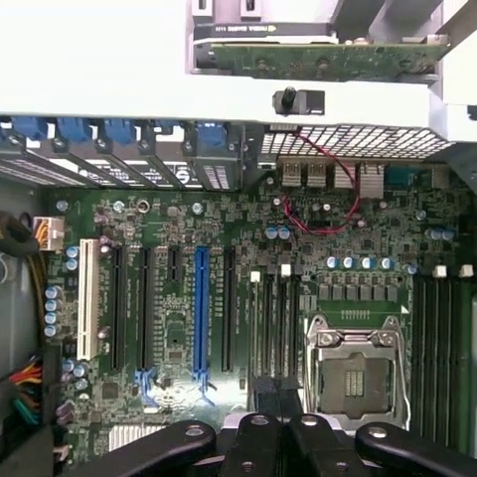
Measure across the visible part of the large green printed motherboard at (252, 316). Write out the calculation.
Actual size ~ 31.0 cm
Endpoints: (58, 327), (468, 305)
Size in the image = sqrt((468 - 58)**2 + (327 - 305)**2) = 411 px
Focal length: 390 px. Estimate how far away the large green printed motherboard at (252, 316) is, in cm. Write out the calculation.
Distance = focal length * actual size / size in the image = 390 * 31.0 / 411 = 29.4 cm
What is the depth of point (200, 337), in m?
0.286
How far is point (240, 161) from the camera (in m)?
0.198
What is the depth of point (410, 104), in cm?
14.8
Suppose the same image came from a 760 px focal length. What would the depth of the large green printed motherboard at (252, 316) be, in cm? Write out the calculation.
Distance = focal length * actual size / size in the image = 760 * 31.0 / 411 = 57.3 cm
